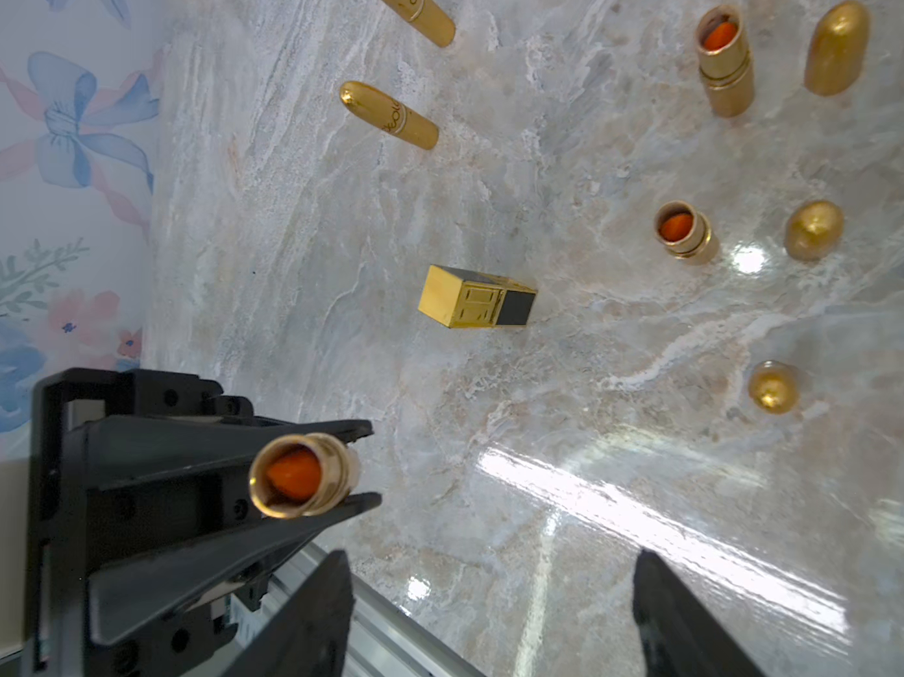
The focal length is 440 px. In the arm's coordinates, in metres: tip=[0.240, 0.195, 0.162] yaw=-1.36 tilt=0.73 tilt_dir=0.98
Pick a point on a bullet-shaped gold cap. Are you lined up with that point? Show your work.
Bullet-shaped gold cap: pixel (839, 41)
Going straight down, the gripper lands at: (657, 441)
Offset right in the picture ≈ 0.073 m
Offset up in the picture ≈ 0.152 m
Picture right, in the arm's axes = (cos(yaw), sin(yaw)) = (cos(-1.36), sin(-1.36)) = (0.209, -0.978)
Picture up, in the arm's axes = (-sin(yaw), cos(yaw)) = (0.978, 0.209)
Move = offset right × picture right + offset up × picture up = 0.073 × (0.209, -0.978) + 0.152 × (0.978, 0.209) = (0.164, -0.040) m
Target = tip + move = (0.240, 0.195) + (0.164, -0.040) = (0.404, 0.155) m
Length of the move = √(0.164² + (-0.040)²) = 0.169 m
Lined up (within 0.02 m)? 0.169 ≥ 0.02, so no
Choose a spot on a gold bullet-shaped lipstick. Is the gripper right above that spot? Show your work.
Gold bullet-shaped lipstick: pixel (372, 106)
Going straight down, the gripper lands at: (657, 441)
Offset right in the picture ≈ -0.147 m
Offset up in the picture ≈ 0.176 m
Picture right, in the arm's axes = (cos(yaw), sin(yaw)) = (cos(-1.36), sin(-1.36)) = (0.209, -0.978)
Picture up, in the arm's axes = (-sin(yaw), cos(yaw)) = (0.978, 0.209)
Move = offset right × picture right + offset up × picture up = -0.147 × (0.209, -0.978) + 0.176 × (0.978, 0.209) = (0.141, 0.181) m
Target = tip + move = (0.240, 0.195) + (0.141, 0.181) = (0.381, 0.376) m
Length of the move = √(0.141² + 0.181²) = 0.229 m
Lined up (within 0.02 m)? 0.229 ≥ 0.02, so no
